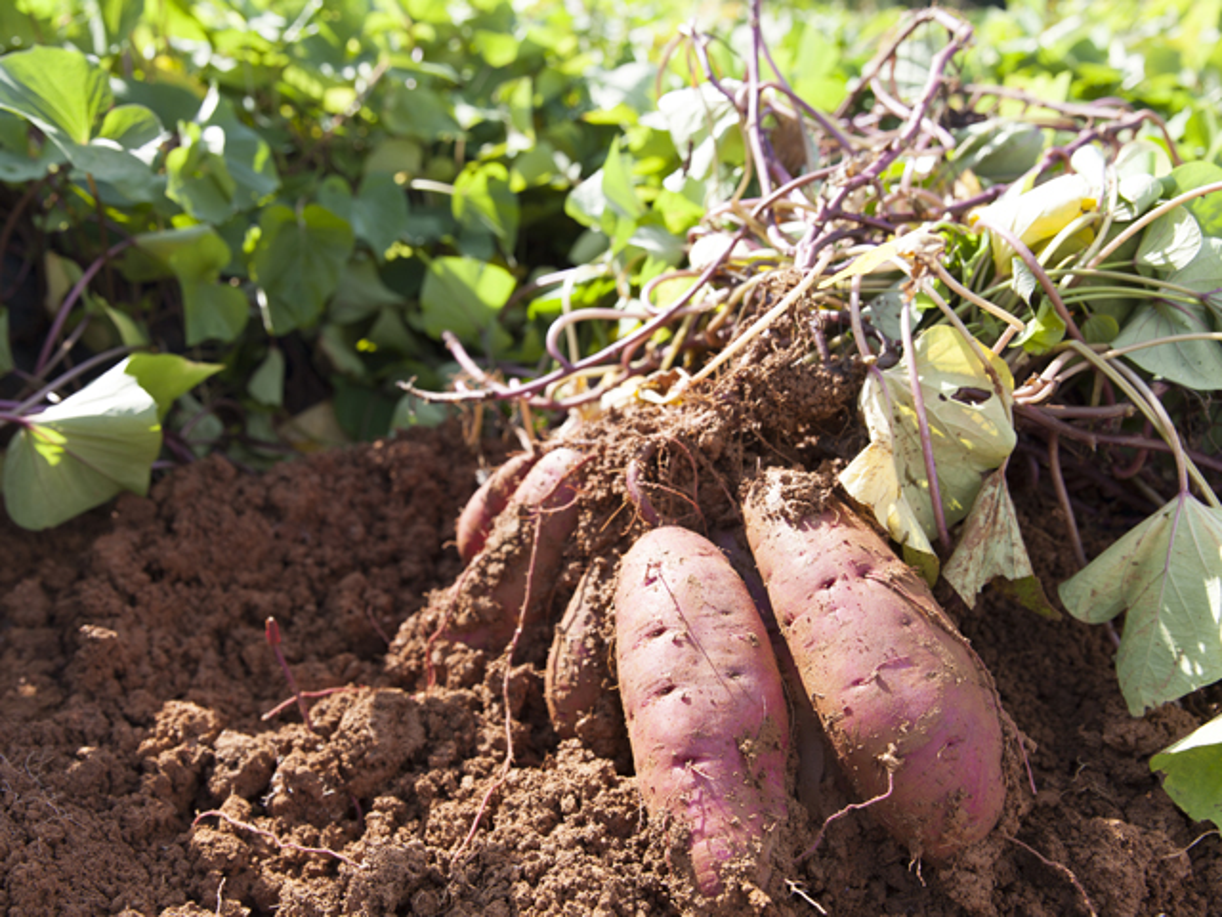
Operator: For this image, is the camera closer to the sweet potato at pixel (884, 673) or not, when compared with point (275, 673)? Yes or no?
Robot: yes
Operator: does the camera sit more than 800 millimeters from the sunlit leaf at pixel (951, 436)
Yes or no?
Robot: no
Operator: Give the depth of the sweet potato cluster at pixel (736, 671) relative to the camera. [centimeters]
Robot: Maybe 40.4 centimeters.
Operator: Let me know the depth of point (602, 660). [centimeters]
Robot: 44.7 centimeters, roughly.
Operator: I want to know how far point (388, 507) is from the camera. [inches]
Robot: Approximately 23.0 inches.
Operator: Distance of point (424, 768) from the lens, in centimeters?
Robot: About 44.6 centimeters from the camera.
